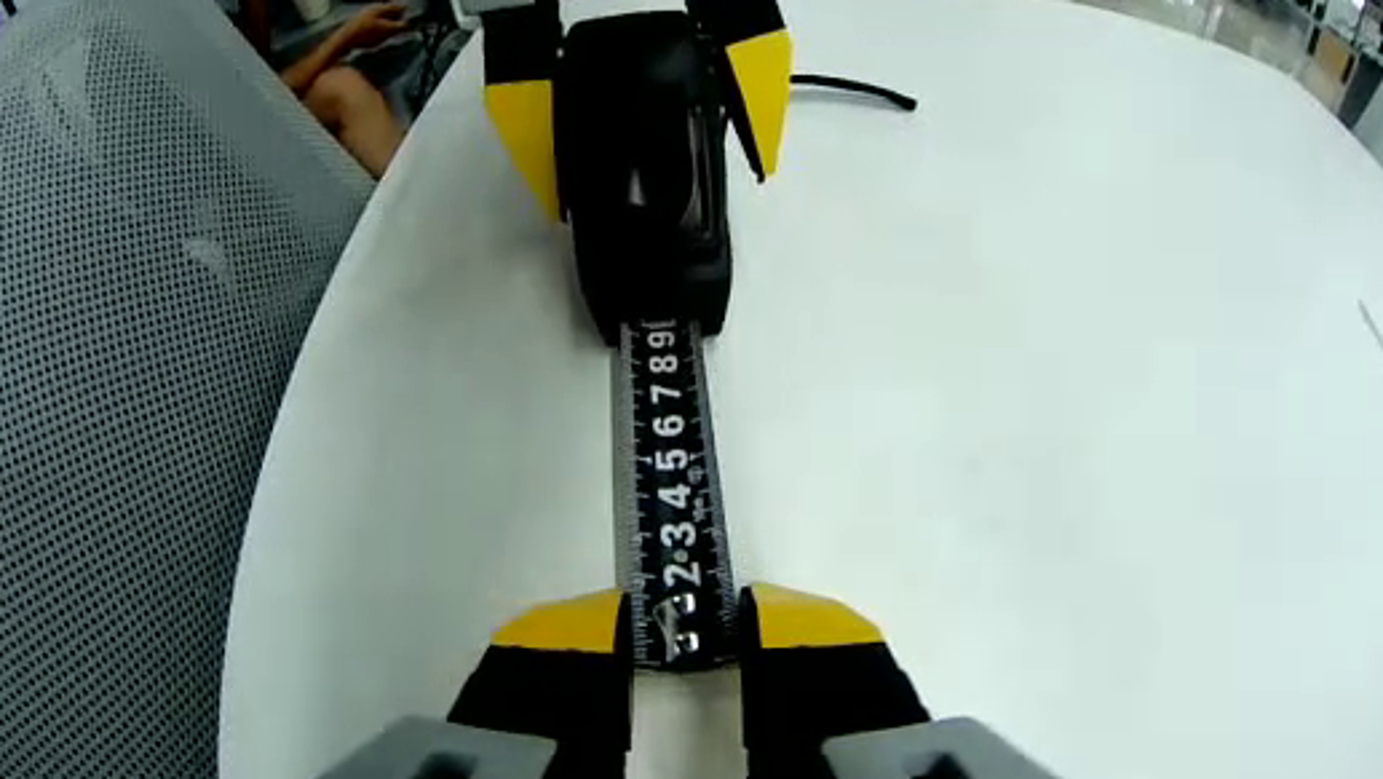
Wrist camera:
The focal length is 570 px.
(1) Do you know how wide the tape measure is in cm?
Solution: 2.4
